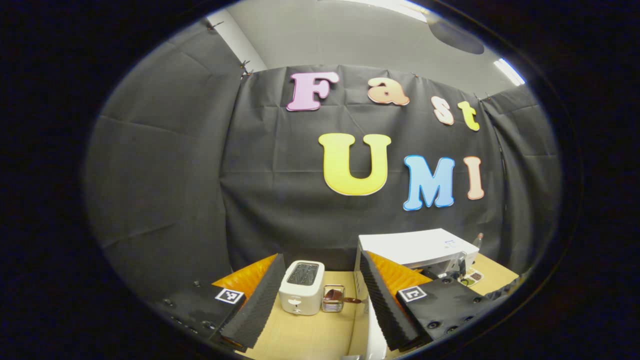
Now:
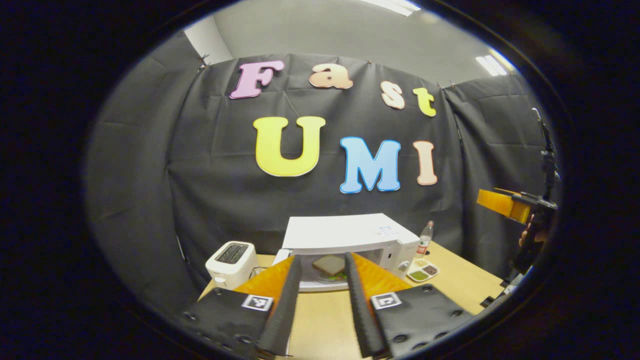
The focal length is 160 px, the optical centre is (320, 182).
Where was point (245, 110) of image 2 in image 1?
[307, 124]
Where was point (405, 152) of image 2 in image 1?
[458, 168]
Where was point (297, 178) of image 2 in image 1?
[365, 196]
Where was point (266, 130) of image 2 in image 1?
[333, 147]
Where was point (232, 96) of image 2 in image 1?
[289, 108]
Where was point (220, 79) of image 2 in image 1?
[271, 88]
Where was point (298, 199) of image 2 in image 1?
[364, 217]
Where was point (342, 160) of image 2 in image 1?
[405, 179]
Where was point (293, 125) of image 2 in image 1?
[360, 143]
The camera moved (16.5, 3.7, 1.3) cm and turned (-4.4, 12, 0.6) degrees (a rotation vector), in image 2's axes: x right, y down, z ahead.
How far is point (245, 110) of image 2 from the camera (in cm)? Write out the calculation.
Match in image 1: (307, 124)
Lens distortion: too large to triangulate
Estimated depth: about 68.2 cm
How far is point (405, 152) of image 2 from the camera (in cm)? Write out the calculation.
Match in image 1: (458, 168)
Lens distortion: too large to triangulate
Estimated depth: about 81.7 cm
